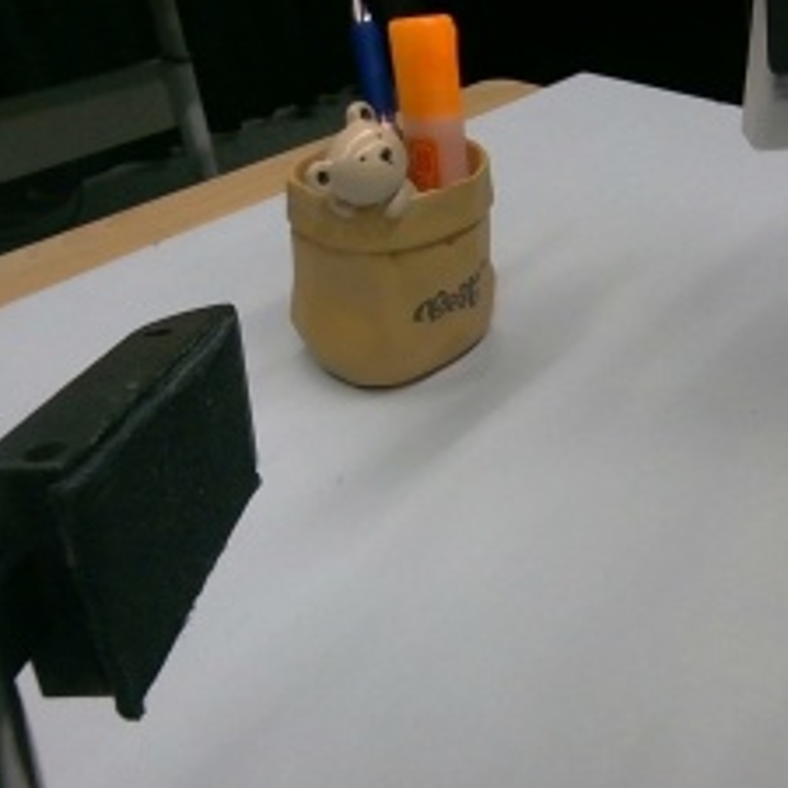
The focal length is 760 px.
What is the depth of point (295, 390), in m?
0.306
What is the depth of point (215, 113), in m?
2.261
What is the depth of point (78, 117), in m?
1.598
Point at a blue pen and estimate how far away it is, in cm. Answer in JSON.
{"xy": [372, 75], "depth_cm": 30.4}
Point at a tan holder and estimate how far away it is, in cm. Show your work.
Position in the image: (394, 274)
Endpoints: (297, 268), (489, 260)
Span in pixels = sqrt((489 - 297)^2 + (268 - 260)^2) = 192 px
Actual span: about 7.4 cm
Distance = focal length * actual span / span in pixels = 760 * 7.4 / 192 = 29.3 cm
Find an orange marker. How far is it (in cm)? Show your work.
Position in the image: (422, 36)
Endpoints: (401, 105), (460, 98)
Span in pixels = sqrt((460 - 401)^2 + (105 - 98)^2) = 59 px
Actual span: about 2.3 cm
Distance = focal length * actual span / span in pixels = 760 * 2.3 / 59 = 29.6 cm
